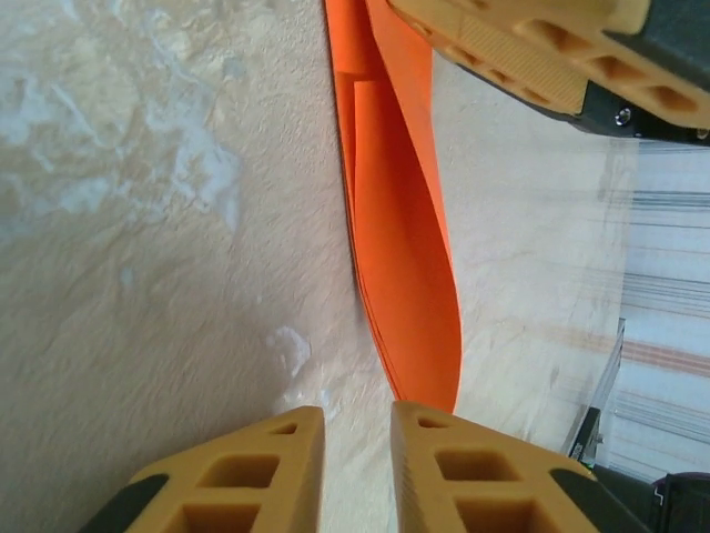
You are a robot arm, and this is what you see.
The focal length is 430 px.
distance between point (x=175, y=348) and the paper located at (x=398, y=223) ... 6.1cm.
distance from camera to the paper located at (x=398, y=223) ... 11.1cm.
estimated depth of point (x=175, y=348) ... 7.5cm.
3D distance between point (x=468, y=411) and point (x=256, y=192) ... 14.8cm.
camera range to point (x=526, y=141) ... 20.0cm.
point (x=615, y=46) depth ... 6.1cm.
point (x=259, y=334) vs point (x=468, y=411) nearer camera ... Point (x=259, y=334).
point (x=500, y=501) distance from lens ... 5.9cm.
